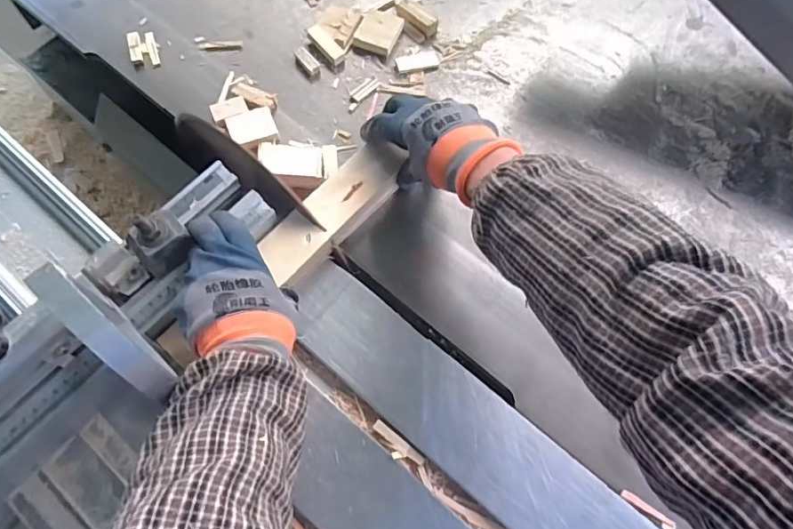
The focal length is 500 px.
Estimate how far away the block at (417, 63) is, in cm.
61.2
